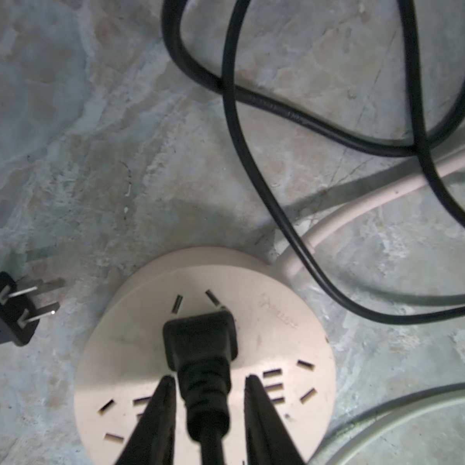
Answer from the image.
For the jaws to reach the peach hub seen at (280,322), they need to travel 29 millimeters right, 13 millimeters up and 16 millimeters forward.
